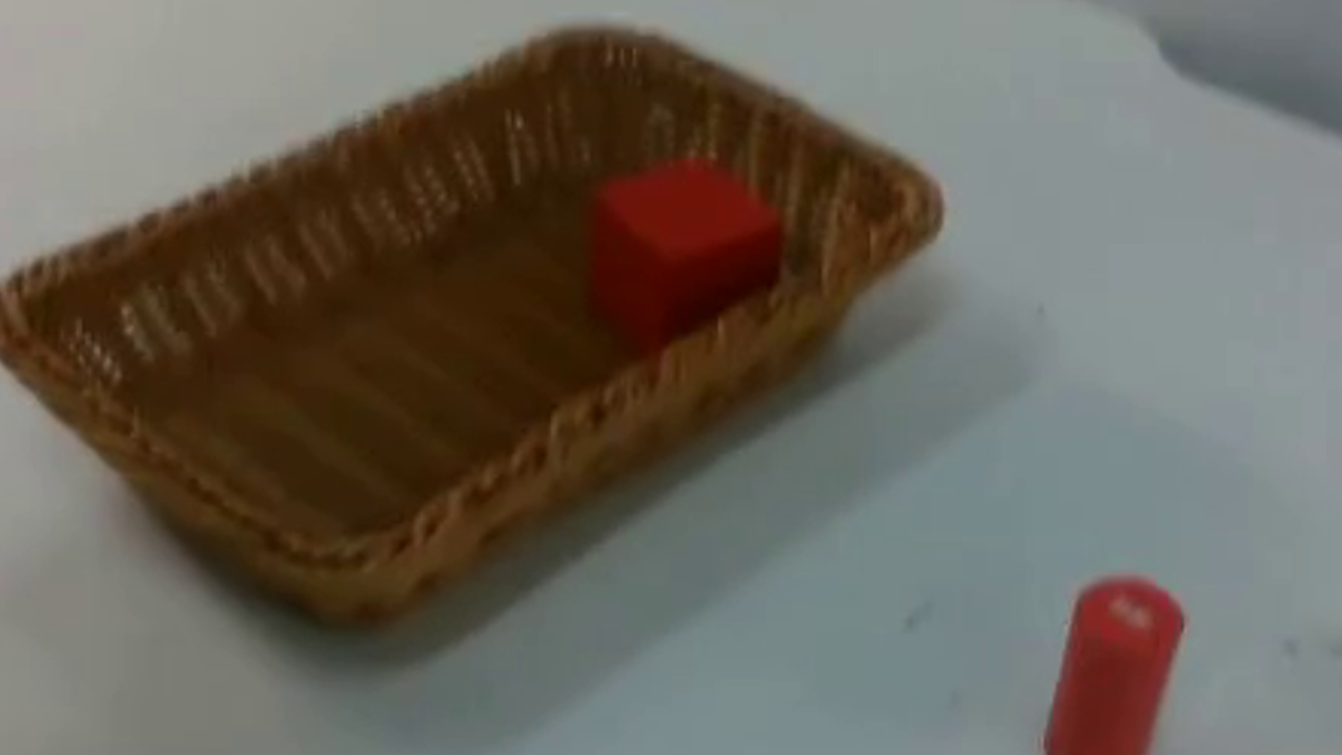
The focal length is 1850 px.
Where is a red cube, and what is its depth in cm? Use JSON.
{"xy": [686, 245], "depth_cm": 62.0}
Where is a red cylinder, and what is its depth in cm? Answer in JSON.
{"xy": [1124, 634], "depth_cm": 49.5}
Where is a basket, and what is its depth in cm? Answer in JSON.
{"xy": [348, 360], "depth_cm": 66.3}
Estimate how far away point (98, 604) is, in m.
0.59
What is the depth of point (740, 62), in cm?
84.7
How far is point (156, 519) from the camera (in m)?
0.62
